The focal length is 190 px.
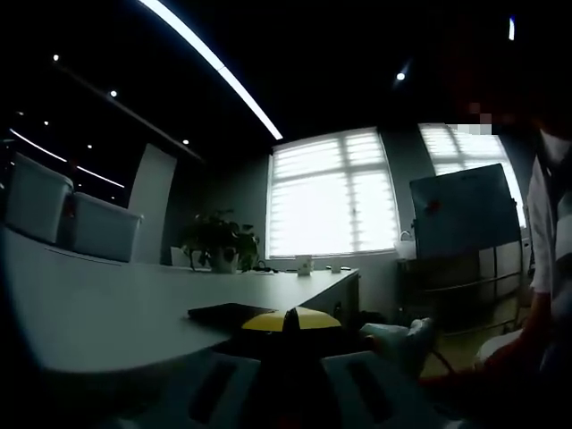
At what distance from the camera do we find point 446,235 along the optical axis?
98.8cm

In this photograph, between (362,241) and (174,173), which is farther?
(174,173)

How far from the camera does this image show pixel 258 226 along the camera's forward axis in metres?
2.503

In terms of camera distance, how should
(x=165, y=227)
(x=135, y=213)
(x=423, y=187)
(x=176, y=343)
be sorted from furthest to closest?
(x=165, y=227), (x=135, y=213), (x=423, y=187), (x=176, y=343)

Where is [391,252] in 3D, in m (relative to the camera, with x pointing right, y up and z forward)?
(1.106, -0.395, 1.880)

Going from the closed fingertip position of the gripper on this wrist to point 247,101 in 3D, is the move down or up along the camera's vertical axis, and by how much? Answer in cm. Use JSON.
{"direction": "up", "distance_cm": 141.1}

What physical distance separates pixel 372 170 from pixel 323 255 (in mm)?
1255

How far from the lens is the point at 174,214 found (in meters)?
2.868

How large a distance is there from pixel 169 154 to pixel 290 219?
2.454 meters

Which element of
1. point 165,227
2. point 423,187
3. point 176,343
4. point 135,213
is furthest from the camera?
point 165,227

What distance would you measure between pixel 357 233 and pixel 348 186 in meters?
0.618

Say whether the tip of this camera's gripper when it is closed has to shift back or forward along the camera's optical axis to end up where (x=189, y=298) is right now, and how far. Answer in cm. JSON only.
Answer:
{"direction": "forward", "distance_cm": 5.2}

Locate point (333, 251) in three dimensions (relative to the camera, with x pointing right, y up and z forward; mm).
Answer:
(495, -408, 2178)

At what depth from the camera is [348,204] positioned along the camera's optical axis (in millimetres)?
2263

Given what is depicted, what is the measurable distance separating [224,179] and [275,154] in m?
0.962

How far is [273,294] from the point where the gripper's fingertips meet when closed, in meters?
0.143

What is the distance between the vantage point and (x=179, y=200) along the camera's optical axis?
117.92 inches

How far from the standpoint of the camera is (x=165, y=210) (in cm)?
263.1

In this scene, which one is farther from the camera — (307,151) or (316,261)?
(307,151)

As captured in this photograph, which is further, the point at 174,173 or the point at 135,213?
the point at 174,173

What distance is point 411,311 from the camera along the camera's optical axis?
1.310m

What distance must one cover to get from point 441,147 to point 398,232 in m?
1.449

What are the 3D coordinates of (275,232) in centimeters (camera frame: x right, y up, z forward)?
(-21.6, -20.8, 250.3)

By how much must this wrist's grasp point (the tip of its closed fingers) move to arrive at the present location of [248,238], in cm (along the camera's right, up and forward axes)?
(-21.4, -5.3, 78.8)

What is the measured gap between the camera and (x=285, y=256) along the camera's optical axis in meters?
2.359

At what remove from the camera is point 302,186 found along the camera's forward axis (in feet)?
8.336

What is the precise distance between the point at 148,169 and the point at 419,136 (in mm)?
4142
